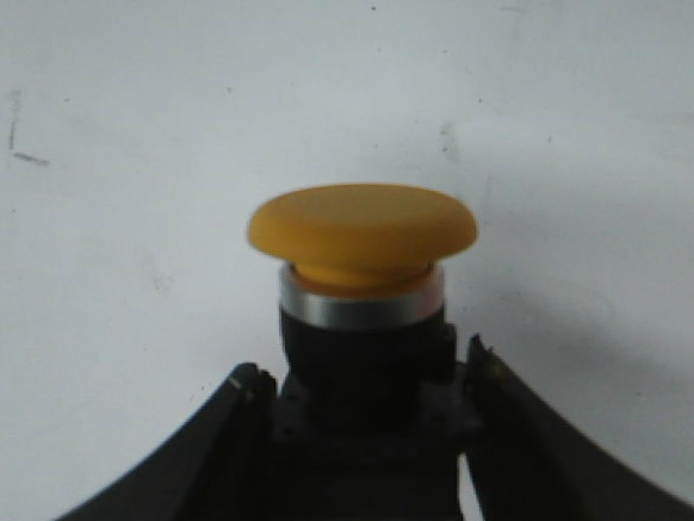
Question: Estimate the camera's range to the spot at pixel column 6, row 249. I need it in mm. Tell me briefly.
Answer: About 258 mm from the camera.

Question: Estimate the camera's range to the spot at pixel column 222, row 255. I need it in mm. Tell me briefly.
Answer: About 242 mm from the camera.

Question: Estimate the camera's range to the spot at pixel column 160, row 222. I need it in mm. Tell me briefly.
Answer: About 245 mm from the camera.

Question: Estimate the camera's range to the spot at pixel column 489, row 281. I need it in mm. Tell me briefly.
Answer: About 225 mm from the camera.

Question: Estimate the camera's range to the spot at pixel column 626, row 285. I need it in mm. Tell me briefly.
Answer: About 217 mm from the camera.

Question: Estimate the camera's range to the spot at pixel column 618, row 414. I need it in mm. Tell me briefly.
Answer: About 221 mm from the camera.

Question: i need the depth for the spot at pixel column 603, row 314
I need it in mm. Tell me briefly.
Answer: It's about 219 mm away.

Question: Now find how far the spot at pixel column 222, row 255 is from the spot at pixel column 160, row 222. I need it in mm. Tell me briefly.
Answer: Looks like 30 mm.

